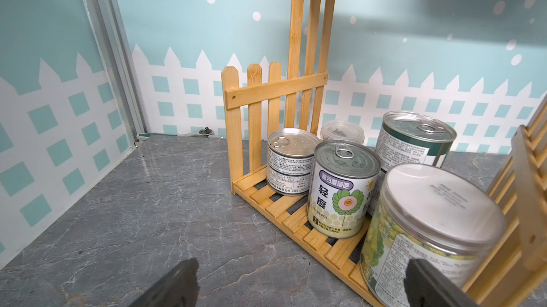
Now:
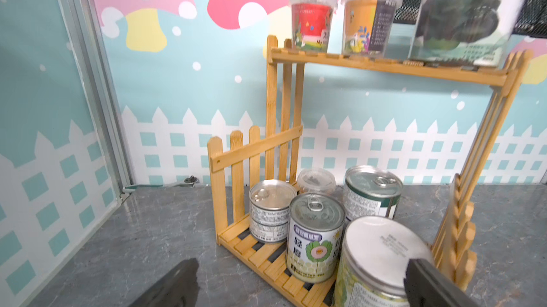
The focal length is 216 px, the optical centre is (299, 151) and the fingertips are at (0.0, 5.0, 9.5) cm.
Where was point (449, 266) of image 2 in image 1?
[542, 215]
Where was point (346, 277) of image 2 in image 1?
[384, 228]
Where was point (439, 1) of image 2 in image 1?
out of view
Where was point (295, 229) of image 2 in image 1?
[321, 176]
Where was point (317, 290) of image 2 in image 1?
[342, 245]
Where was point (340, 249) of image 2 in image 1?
[373, 201]
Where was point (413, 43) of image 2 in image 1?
out of view
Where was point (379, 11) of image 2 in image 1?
out of view
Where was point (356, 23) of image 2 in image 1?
out of view
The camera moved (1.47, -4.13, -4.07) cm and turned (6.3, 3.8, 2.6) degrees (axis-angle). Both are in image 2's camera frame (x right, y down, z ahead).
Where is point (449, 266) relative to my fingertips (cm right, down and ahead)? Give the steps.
Match in image 1: (542, 215)
Lens distortion: small
With the camera's turn undone = (542, 215) rotated by (-6.3, -3.8, -2.6) degrees = (522, 226)
Shift in x = 522 - 449 = 73 px
Pixels from centre = 522 - 299 = 223 px
Depth = (focal length * move right - pixels from centre * move ahead) / shift = (216 * 1.47 - 223 * (-4.07)) / 73 = (317.52 - (-907.61)) / 73 = 1225.13 / 73 = 16.8 cm
Right of the camera ≈ 11.7 cm
Down from the camera ≈ 8.4 cm
From the fingertips = (right, down, depth) - fingertips = (11.7, 8.4, 16.8) - (0.0, 5.0, 9.5) = (11.7, 3.4, 7.3) cm
Between the fingers? no
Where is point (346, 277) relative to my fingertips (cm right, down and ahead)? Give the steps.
Match in image 1: (384, 228)
Lens distortion: small
With the camera's turn undone = (384, 228) rotated by (-6.3, -3.8, -2.6) degrees = (375, 250)
Shift in x = 375 - 346 = 29 px
Pixels from centre = 375 - 299 = 76 px
Depth = (focal length * move right - pixels from centre * move ahead) / shift = (216 * 1.47 - 76 * (-4.07)) / 29 = (317.52 - (-309.32)) / 29 = 626.84 / 29 = 21.6 cm
Right of the camera ≈ 4.7 cm
Down from the camera ≈ 11.8 cm
From the fingertips = (right, down, depth) - fingertips = (4.7, 11.8, 21.6) - (0.0, 5.0, 9.5) = (4.7, 6.8, 12.1) cm
Between the fingers? no
